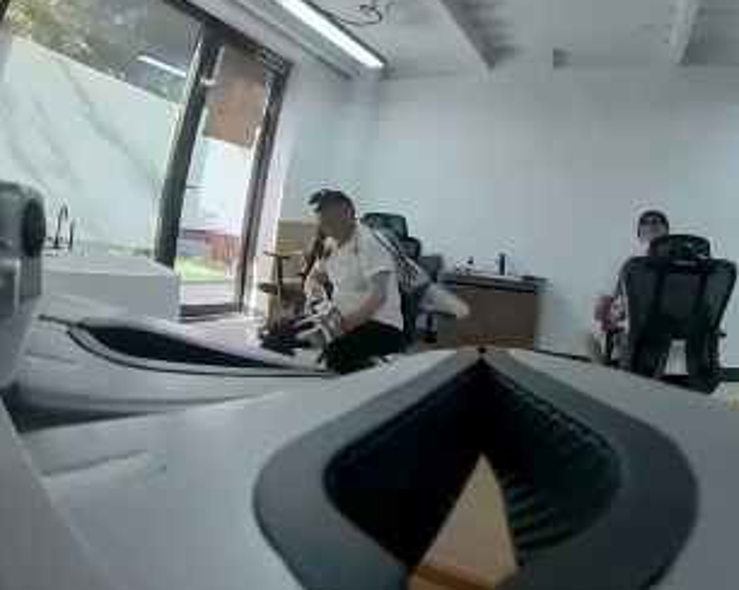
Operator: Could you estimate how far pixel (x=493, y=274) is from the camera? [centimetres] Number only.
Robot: 291
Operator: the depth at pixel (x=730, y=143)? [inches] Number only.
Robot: 68
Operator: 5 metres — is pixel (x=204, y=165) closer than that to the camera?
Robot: Yep
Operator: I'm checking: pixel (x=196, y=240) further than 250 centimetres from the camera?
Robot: Yep
